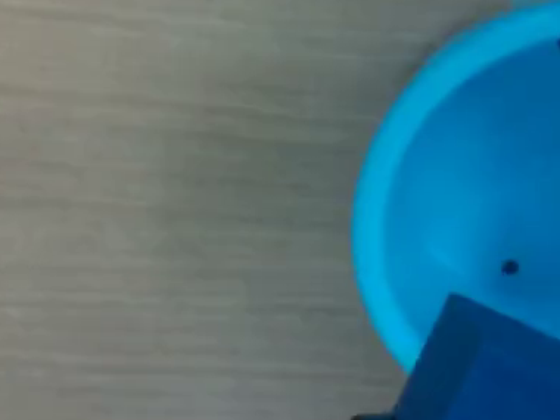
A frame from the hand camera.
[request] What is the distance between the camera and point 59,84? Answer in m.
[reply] Depth: 0.27 metres.
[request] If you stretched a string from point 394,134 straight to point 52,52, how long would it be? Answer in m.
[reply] Approximately 0.12 metres.
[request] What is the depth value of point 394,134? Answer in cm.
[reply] I'd estimate 19 centimetres.
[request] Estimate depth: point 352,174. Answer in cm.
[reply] Approximately 27 centimetres.
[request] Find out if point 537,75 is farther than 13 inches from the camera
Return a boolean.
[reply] False
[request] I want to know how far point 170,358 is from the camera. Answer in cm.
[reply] The depth is 30 centimetres.
